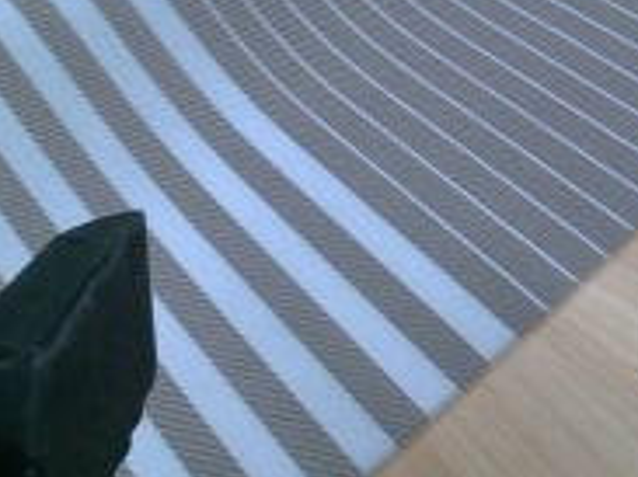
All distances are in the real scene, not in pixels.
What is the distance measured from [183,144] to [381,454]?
126 millimetres

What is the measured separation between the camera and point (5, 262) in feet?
0.80

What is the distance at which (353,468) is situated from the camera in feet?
0.65

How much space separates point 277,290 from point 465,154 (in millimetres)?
76

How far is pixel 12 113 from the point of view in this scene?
0.26 meters

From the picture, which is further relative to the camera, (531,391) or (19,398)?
(531,391)

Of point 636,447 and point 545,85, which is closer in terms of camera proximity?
point 636,447

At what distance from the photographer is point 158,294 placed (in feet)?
0.76

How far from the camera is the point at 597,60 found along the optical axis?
261mm

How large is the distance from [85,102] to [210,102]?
4.3 cm

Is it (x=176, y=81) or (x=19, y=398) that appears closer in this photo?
(x=19, y=398)

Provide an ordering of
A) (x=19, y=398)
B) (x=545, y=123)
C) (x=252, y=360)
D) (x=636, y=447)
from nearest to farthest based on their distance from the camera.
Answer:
1. (x=19, y=398)
2. (x=636, y=447)
3. (x=252, y=360)
4. (x=545, y=123)

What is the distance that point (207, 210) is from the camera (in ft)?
0.81

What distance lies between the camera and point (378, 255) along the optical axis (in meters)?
0.23

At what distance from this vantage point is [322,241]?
235mm

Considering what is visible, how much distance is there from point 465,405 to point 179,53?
0.16 m

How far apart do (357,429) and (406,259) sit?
5.4cm

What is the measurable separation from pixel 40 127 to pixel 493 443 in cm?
17.9

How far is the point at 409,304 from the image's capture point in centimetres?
22.0

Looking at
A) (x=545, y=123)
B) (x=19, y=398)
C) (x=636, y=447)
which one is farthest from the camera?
(x=545, y=123)

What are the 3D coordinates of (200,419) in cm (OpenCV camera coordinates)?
(-3.2, 4.9, 21.0)

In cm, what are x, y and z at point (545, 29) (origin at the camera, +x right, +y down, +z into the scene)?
(8.3, -7.7, 27.2)

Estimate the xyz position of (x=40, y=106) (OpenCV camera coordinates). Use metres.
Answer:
(-0.096, -0.046, 0.262)
